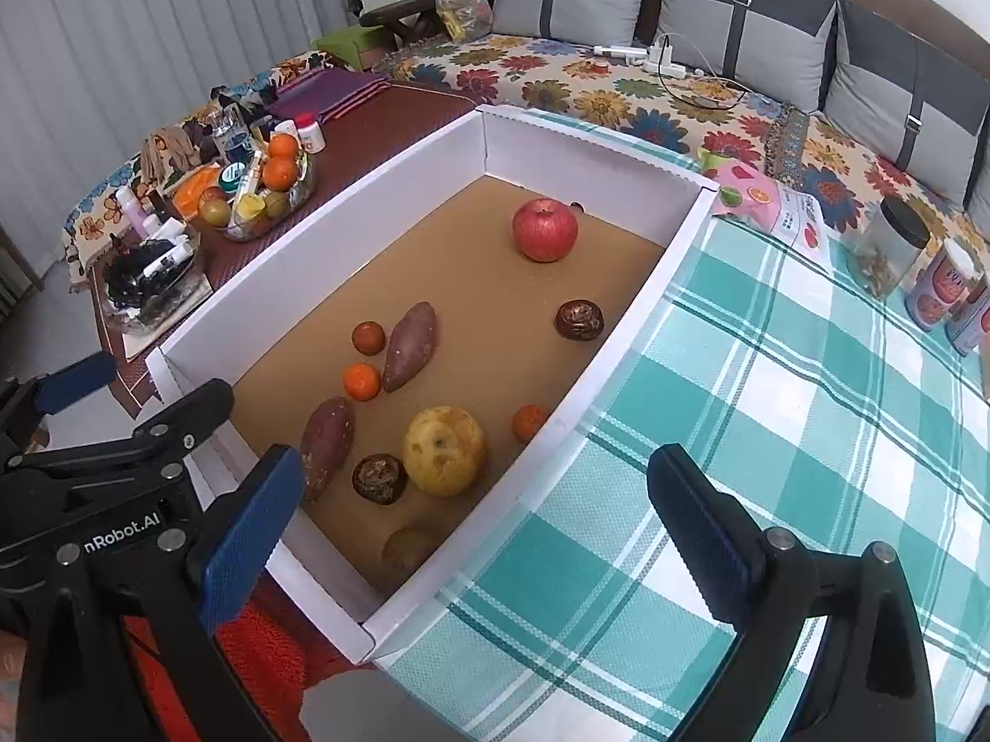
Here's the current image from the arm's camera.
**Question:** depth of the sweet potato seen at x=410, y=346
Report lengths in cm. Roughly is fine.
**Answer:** 37 cm

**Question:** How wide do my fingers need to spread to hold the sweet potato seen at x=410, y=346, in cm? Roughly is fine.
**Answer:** 4 cm

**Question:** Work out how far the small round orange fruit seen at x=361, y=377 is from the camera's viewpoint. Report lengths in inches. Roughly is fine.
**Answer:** 14 in

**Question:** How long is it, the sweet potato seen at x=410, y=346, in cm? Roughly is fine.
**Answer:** 8 cm

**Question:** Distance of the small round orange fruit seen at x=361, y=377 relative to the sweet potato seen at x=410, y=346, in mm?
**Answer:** 52 mm

